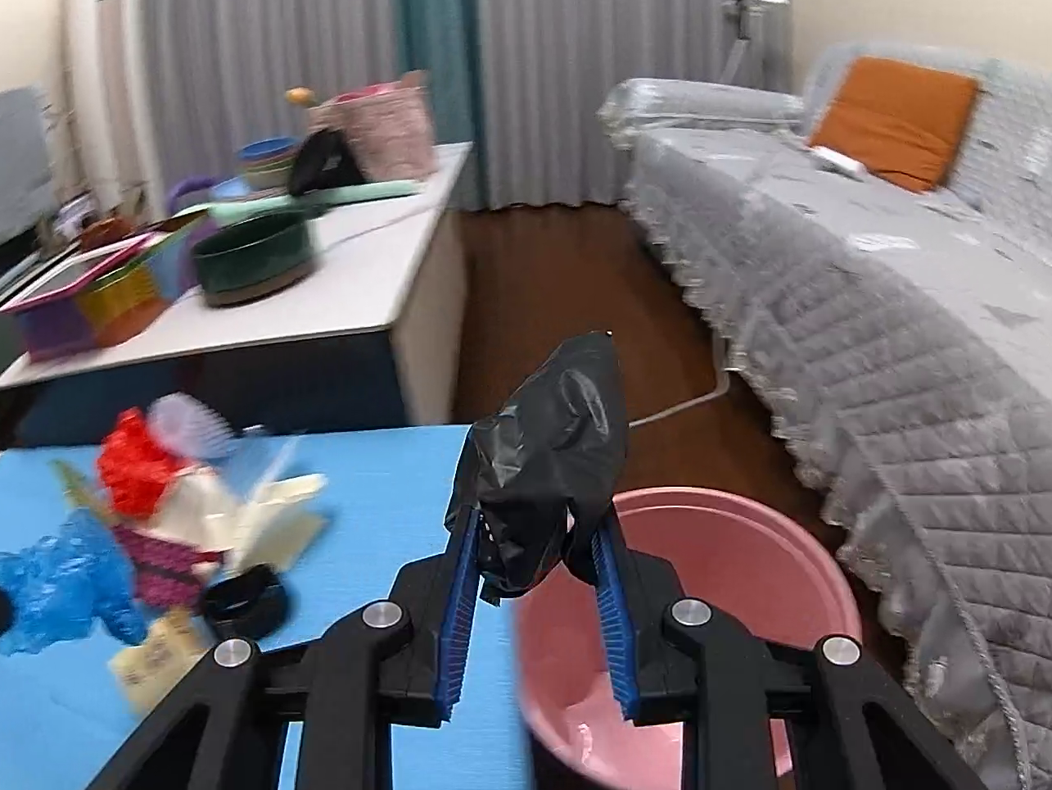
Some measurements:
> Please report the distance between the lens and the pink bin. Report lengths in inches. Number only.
15.3
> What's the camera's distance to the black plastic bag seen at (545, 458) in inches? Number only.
4.3
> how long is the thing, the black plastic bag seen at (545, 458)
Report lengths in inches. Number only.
2.8
